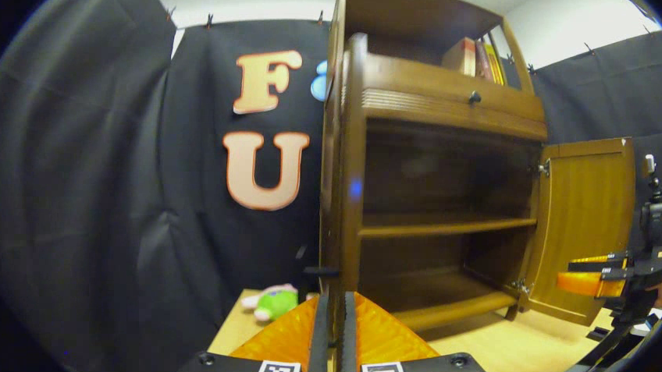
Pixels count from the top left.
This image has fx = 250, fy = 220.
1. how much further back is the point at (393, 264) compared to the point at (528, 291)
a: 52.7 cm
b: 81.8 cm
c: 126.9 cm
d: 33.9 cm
d
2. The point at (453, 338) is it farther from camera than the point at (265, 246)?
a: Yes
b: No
b
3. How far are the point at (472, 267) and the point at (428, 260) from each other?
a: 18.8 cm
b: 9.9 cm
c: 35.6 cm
a
